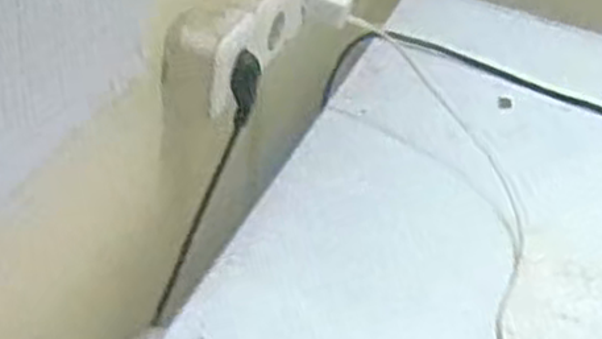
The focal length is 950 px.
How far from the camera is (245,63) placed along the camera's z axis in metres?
0.821

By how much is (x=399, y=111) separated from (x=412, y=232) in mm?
195

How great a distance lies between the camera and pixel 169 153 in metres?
0.859

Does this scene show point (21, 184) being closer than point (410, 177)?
Yes

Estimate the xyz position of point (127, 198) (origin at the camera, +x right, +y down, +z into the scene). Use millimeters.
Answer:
(-149, 25, 816)

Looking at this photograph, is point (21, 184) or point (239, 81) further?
point (239, 81)

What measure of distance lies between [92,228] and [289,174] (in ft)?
0.824

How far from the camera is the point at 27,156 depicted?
633 millimetres

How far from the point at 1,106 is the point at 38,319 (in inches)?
8.85

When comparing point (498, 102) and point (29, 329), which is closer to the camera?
point (29, 329)

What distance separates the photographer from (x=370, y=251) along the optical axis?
0.885 metres

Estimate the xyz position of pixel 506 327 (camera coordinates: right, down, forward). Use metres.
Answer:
(0.173, 0.133, 0.815)

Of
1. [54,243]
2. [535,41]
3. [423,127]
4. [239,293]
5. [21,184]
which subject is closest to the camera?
[21,184]

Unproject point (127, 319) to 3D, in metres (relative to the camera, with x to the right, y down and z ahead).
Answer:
(-0.160, 0.138, 0.879)

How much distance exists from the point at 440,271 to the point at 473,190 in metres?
0.120

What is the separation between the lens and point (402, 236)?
904 mm

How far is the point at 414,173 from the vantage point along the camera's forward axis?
97.6 centimetres

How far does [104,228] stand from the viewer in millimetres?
799

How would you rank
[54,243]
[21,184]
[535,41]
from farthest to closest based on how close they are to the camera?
[535,41], [54,243], [21,184]

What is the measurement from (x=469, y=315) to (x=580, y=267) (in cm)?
14.0

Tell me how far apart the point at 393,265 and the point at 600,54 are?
0.516 meters

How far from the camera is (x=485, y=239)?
2.940 ft

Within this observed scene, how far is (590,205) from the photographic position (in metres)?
0.965
